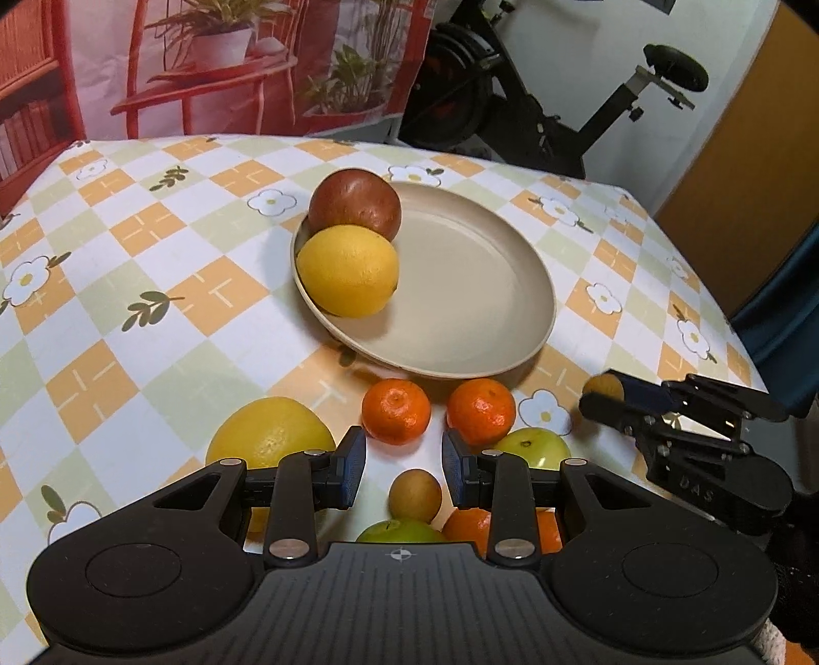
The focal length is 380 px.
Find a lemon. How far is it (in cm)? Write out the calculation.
Location: (348, 266)
Edges: (306, 242), (390, 296)
Span in the image = sqrt((390 - 306)^2 + (296 - 242)^2) = 100 px
True span: about 6.0 cm
Depth = focal length * true span / span in the image = 380 * 6.0 / 100 = 22.8 cm
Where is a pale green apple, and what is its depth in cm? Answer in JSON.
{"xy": [538, 446], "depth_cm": 18.0}
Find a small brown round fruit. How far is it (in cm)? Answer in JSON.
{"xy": [357, 197], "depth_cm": 23.5}
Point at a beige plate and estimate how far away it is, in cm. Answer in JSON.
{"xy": [470, 310], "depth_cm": 27.5}
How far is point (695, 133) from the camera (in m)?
0.868
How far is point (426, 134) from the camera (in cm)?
127.2
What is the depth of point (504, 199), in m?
0.394
